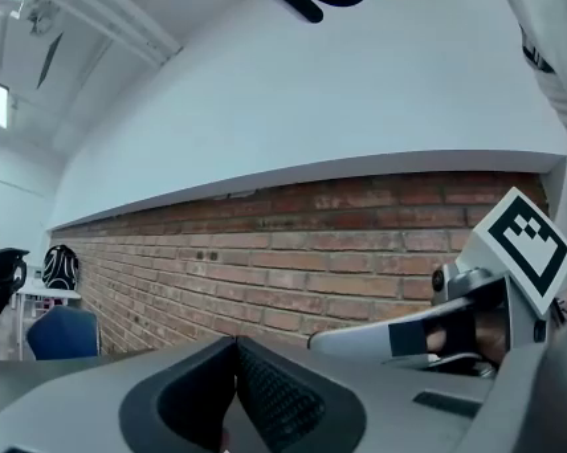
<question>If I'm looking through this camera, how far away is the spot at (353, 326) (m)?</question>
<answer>0.489 meters</answer>
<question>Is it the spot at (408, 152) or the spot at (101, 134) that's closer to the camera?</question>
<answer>the spot at (408, 152)</answer>
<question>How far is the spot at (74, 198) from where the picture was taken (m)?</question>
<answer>1.382 meters</answer>
